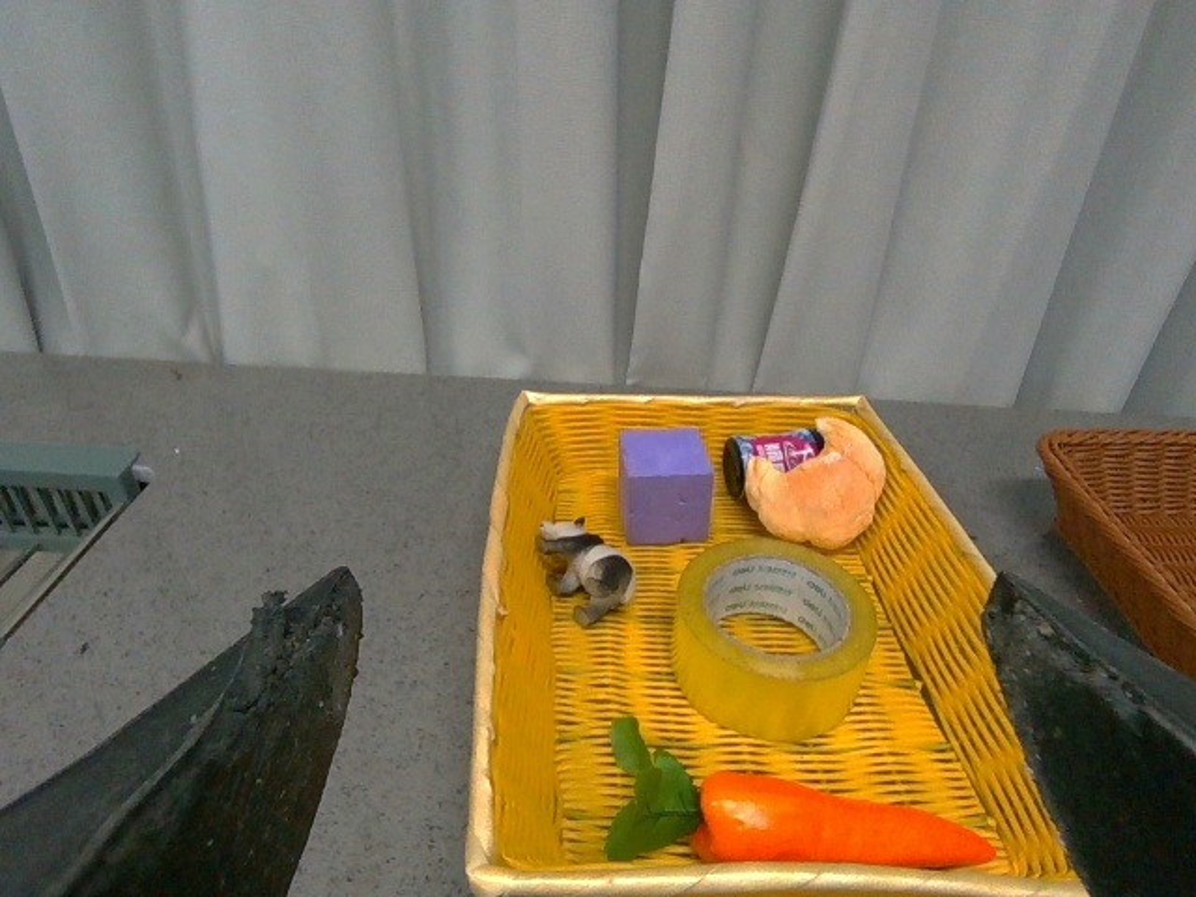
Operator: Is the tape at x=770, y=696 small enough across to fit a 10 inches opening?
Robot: yes
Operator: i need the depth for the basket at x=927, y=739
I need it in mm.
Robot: 399 millimetres
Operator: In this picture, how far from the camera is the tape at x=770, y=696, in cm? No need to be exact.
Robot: 38 centimetres
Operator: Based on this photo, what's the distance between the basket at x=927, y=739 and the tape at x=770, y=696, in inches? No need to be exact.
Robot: 4 inches
